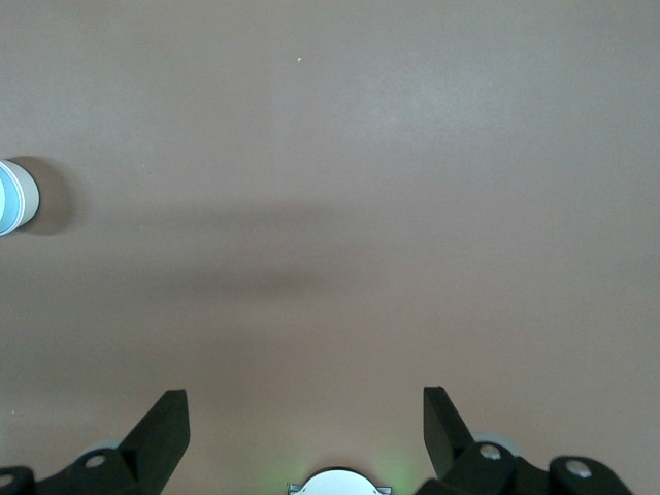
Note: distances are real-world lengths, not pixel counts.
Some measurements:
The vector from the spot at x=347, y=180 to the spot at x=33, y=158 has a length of 47.6 cm.
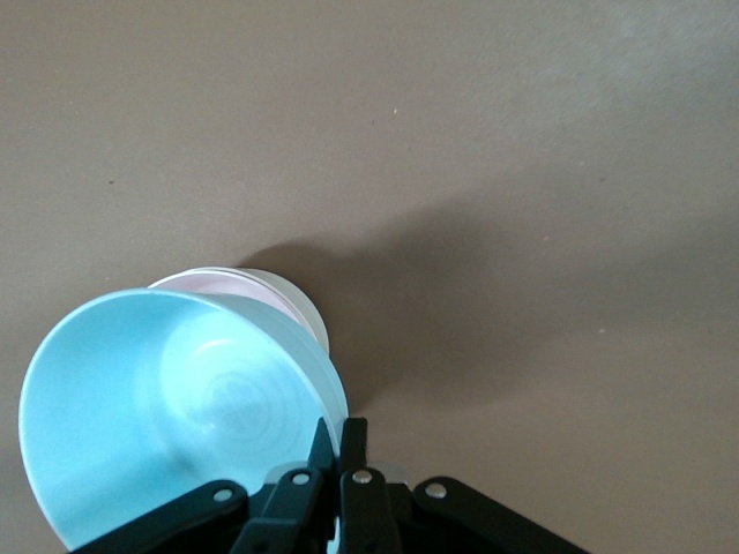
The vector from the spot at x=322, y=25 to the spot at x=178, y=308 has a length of 16.5 cm.
